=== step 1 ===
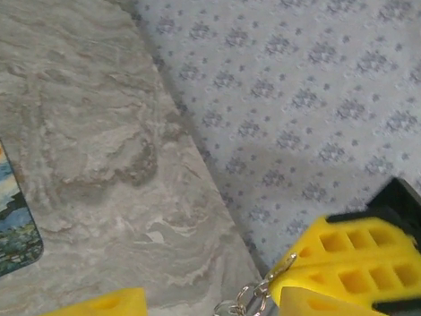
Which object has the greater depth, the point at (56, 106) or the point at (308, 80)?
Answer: the point at (308, 80)
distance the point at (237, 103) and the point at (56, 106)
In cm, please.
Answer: 37.5 centimeters
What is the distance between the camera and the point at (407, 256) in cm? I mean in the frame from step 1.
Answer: 14.5 centimeters
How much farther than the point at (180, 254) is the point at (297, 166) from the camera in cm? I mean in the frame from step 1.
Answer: 15.0 centimeters
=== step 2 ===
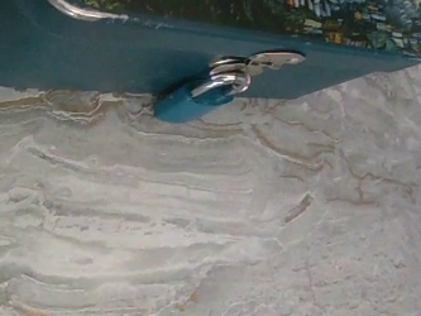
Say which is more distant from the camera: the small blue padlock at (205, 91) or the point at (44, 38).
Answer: the small blue padlock at (205, 91)
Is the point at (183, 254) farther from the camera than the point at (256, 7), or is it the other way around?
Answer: the point at (183, 254)
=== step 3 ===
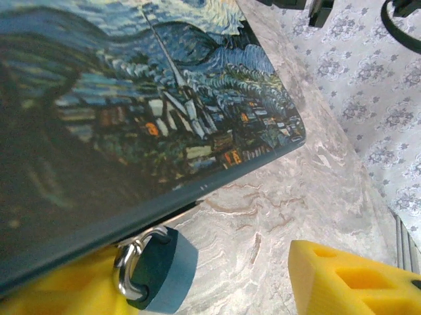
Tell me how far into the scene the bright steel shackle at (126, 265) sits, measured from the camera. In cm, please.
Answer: 7.4 centimeters
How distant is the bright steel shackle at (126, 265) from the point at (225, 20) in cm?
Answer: 9.4 centimeters
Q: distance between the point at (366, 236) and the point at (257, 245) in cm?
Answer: 25.7 centimeters
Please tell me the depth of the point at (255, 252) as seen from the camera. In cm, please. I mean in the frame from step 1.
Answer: 78.5 centimeters
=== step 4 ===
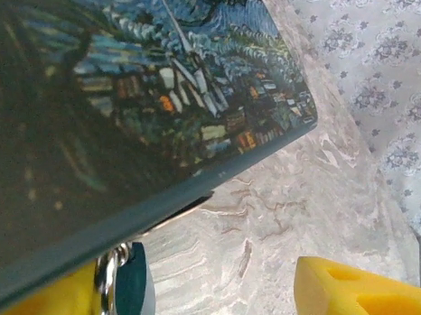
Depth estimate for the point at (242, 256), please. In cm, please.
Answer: 18.7 centimeters
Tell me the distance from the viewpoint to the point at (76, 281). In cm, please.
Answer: 7.4 centimeters
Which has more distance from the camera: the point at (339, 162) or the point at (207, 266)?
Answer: the point at (339, 162)
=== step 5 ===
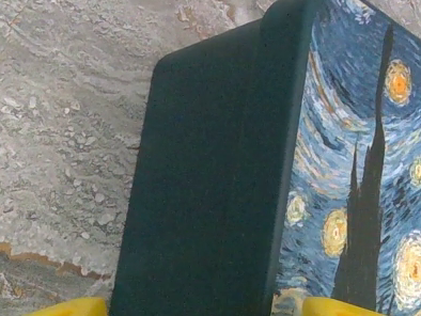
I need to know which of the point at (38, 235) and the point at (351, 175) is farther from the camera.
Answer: the point at (38, 235)
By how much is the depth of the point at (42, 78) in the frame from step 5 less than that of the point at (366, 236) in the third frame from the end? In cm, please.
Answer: 22.0 centimeters
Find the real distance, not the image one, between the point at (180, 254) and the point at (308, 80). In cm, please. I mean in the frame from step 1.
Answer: 39.9 centimeters
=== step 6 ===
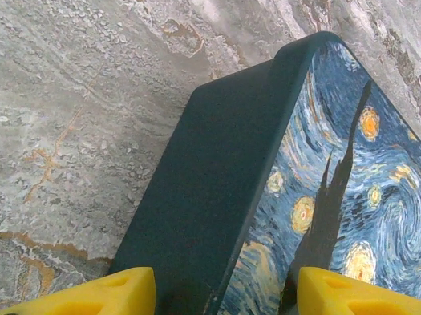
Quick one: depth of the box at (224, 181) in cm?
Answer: 9.7 centimeters
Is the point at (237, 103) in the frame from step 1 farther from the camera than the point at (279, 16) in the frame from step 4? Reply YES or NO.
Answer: YES
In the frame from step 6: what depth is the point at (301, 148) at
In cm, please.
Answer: 9.3 centimeters
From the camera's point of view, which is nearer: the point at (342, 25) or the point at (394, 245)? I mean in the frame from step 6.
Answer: the point at (394, 245)
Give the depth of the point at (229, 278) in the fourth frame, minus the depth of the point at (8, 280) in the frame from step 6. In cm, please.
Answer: 5.6 centimeters
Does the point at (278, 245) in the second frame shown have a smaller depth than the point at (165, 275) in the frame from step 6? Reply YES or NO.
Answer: NO
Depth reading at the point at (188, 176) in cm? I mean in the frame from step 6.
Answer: 11.7 centimeters
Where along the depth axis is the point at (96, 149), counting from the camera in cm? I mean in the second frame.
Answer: 19.4 centimeters
